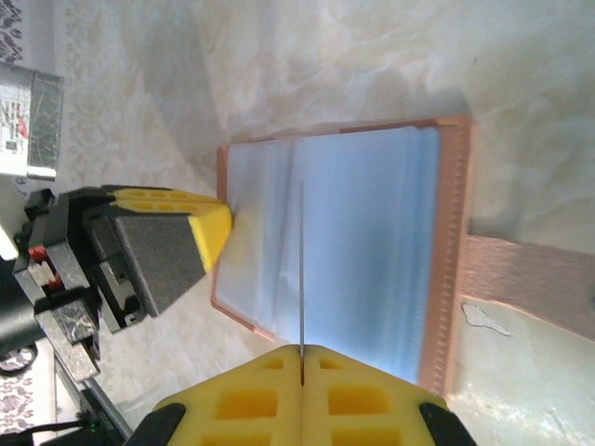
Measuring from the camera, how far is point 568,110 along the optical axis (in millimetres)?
105

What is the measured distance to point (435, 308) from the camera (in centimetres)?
13.2

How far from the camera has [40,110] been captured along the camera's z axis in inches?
5.70

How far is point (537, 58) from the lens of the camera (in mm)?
110

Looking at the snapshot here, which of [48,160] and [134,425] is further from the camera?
[134,425]

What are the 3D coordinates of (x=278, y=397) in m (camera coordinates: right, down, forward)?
(-0.004, 0.032, 0.068)

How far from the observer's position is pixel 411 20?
0.455ft

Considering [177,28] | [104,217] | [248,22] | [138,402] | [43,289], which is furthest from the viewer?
[138,402]

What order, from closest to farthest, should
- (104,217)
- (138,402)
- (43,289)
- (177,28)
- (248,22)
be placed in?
1. (43,289)
2. (104,217)
3. (248,22)
4. (177,28)
5. (138,402)

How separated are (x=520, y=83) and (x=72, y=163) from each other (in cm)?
57.1

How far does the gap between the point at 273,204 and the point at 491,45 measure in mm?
118

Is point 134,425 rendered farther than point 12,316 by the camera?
Yes

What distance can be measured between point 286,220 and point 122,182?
0.260 m

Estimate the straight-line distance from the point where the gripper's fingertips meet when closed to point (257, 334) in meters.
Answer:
0.125

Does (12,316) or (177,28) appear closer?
(12,316)

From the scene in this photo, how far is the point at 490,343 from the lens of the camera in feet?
0.402

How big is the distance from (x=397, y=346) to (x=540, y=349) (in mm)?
48

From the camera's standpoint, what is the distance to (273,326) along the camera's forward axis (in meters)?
0.198

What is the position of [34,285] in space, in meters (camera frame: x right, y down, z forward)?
(-0.104, 0.023, 0.143)

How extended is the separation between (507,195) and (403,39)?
0.073m

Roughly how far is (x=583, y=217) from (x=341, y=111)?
0.330ft

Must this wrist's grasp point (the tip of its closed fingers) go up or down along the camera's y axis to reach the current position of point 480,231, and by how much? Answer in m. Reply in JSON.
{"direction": "up", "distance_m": 0.034}

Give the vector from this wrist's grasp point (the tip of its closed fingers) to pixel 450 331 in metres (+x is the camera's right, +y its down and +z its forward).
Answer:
(0.054, 0.002, 0.038)

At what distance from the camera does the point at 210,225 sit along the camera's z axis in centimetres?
19.6

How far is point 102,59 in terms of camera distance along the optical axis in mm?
405

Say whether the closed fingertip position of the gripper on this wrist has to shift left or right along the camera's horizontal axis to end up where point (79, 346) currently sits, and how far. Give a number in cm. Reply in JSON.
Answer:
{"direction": "left", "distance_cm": 9.3}

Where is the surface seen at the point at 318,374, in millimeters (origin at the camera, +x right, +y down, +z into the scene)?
(4, 30, 74)
